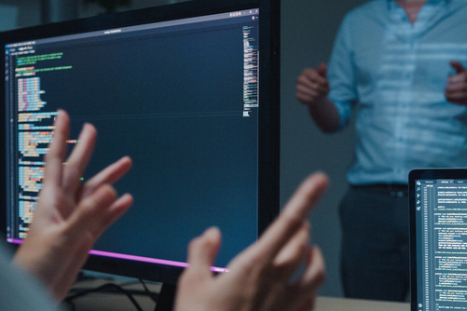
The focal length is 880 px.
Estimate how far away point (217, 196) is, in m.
1.630
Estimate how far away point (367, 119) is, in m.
3.149
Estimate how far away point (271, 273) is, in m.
1.049
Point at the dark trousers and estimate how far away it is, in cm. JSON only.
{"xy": [375, 242], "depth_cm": 308.7}
